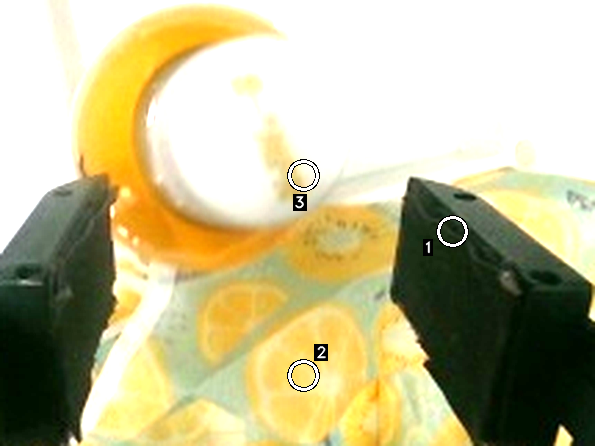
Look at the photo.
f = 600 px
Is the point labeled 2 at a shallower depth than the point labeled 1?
No
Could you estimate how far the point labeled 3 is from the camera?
14.2 cm
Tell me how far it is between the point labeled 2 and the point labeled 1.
11.2 cm
